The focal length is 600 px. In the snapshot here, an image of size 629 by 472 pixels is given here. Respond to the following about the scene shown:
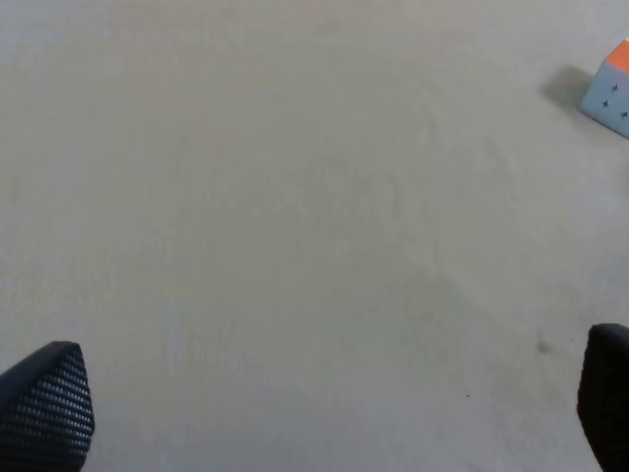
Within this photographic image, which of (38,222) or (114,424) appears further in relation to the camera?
(38,222)

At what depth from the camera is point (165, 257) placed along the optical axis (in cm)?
40.9

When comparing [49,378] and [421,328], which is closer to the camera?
[49,378]

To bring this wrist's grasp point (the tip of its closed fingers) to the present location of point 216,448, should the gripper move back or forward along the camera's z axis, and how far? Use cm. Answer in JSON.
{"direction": "forward", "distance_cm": 22.2}

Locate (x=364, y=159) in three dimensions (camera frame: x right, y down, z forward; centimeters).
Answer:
(3.7, -6.1, 47.1)

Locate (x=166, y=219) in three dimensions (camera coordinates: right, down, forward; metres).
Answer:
(-0.107, -0.012, 0.426)

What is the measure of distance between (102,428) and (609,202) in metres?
0.39

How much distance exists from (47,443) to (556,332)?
0.36m

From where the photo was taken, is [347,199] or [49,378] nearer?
[49,378]

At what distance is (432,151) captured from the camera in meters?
0.48

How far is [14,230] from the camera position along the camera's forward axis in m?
0.41

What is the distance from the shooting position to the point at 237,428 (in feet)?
1.15

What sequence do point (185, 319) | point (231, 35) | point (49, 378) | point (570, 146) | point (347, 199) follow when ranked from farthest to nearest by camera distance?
point (231, 35), point (570, 146), point (347, 199), point (185, 319), point (49, 378)

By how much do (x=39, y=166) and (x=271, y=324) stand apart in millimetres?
212

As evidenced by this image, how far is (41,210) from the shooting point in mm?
422

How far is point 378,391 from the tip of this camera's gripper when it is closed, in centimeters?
25.9

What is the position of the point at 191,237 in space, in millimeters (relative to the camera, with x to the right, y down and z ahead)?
(-88, 0, 419)

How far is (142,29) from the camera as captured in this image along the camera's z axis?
535 millimetres

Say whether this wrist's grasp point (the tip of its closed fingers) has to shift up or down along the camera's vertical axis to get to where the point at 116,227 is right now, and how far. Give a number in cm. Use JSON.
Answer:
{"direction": "up", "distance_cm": 3.5}

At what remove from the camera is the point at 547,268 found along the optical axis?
0.43 m

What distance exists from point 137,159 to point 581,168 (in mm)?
348

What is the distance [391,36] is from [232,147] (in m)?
0.20

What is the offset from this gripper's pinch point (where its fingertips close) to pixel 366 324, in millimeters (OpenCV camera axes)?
(28, 29, 272)

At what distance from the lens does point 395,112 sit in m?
0.50

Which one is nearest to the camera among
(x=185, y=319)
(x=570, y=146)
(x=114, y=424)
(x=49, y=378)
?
(x=49, y=378)

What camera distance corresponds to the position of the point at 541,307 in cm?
40.9

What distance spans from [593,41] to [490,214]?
247 mm
